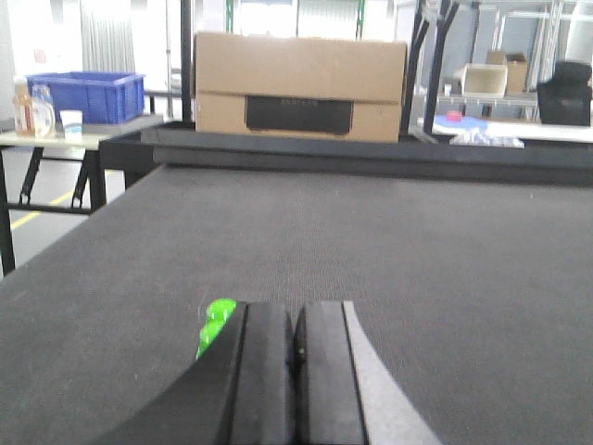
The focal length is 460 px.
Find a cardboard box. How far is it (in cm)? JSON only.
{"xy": [321, 88], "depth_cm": 97.7}
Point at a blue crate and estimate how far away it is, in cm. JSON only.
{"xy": [109, 97], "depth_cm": 149.8}
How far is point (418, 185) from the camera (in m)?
0.949
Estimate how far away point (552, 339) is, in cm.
42.9
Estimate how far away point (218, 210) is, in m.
0.744
